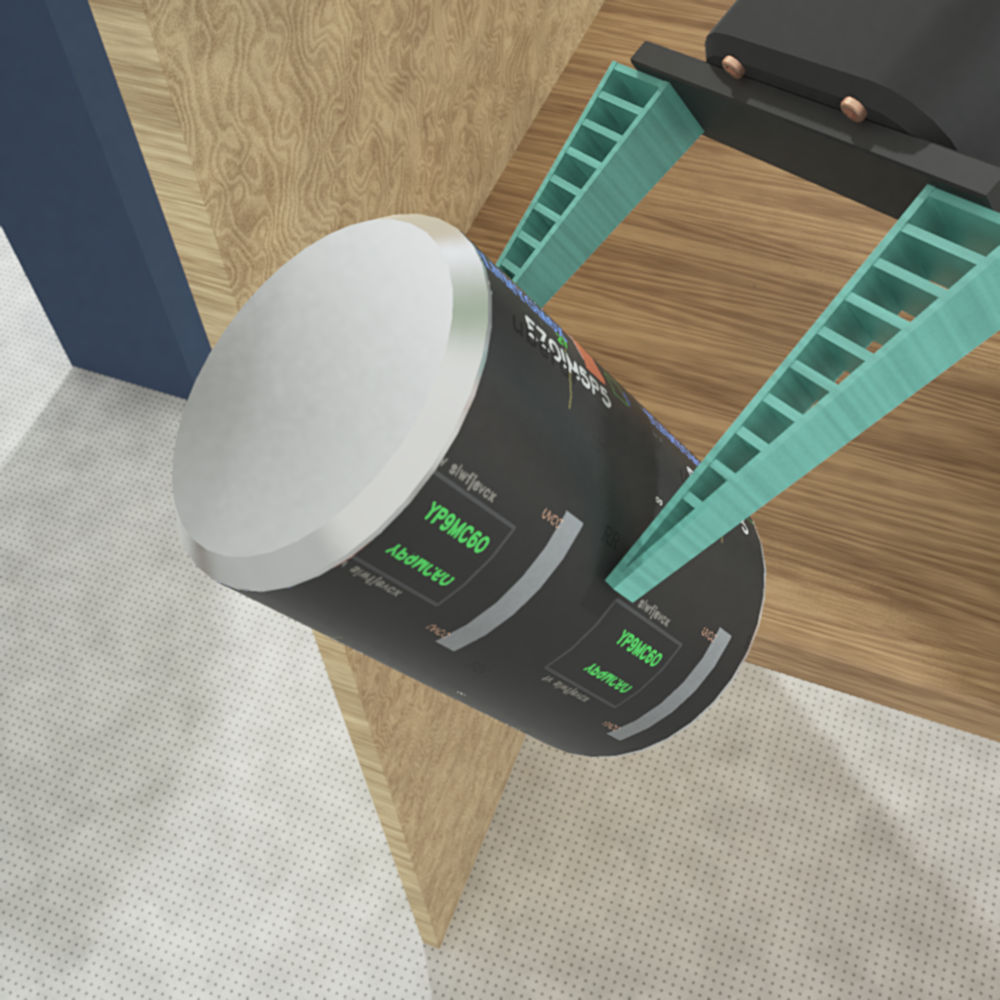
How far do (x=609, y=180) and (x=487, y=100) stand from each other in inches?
16.64

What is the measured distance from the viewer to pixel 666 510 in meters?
0.200

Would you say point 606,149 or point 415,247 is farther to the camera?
point 606,149

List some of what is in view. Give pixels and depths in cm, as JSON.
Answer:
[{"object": "can", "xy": [456, 493], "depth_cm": 17.5}]

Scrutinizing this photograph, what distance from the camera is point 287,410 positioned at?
19.3 centimetres

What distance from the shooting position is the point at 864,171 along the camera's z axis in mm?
207

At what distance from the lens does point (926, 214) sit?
0.193 meters

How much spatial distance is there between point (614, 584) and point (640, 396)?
1.315 ft

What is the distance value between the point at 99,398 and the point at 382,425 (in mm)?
1670

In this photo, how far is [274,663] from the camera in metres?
1.454

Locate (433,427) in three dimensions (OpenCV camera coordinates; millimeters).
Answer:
(-10, -11, 171)

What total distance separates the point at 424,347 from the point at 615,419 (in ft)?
0.146

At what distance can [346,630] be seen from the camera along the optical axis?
0.196 meters

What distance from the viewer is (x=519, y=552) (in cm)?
18.9

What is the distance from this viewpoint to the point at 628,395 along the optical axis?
22.2cm

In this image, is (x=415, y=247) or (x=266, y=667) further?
(x=266, y=667)

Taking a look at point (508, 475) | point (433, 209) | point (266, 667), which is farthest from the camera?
point (266, 667)

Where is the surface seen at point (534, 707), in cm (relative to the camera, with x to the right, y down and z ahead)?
(0.7, 4.1, 22.4)
